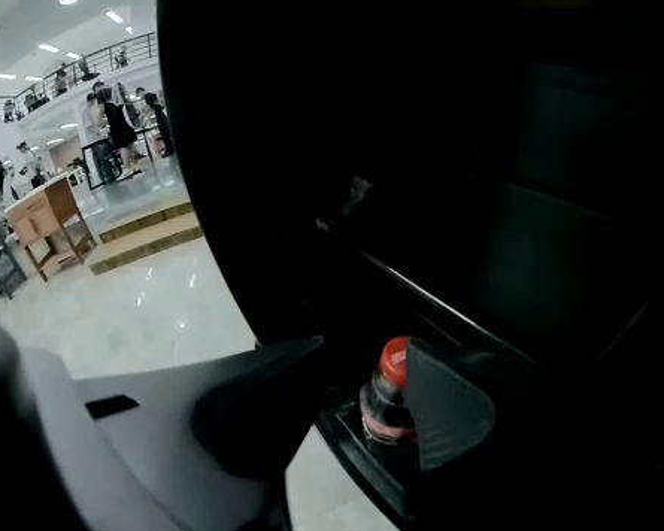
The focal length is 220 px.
the spot at pixel (163, 234) camera range - 1.59 metres.
the spot at pixel (163, 234) to the spot at pixel (187, 282) dist - 0.65 metres.
the spot at pixel (260, 360) depth from viewpoint - 0.08 metres.
the spot at pixel (175, 284) distance from viewpoint - 1.27 metres.
dist the spot at pixel (200, 264) to the spot at pixel (175, 284) - 0.20 metres.
